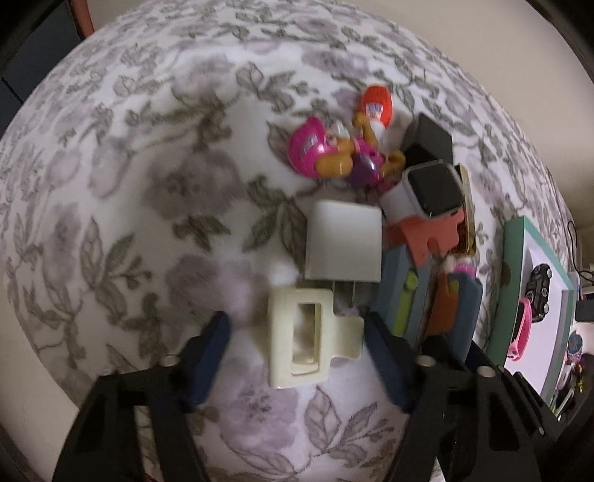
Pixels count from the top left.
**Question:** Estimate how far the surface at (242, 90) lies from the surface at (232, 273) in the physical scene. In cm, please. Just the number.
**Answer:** 15.1

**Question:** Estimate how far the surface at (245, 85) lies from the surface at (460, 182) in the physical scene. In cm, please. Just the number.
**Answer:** 18.2

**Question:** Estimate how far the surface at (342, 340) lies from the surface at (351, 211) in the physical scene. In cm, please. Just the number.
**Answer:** 7.0

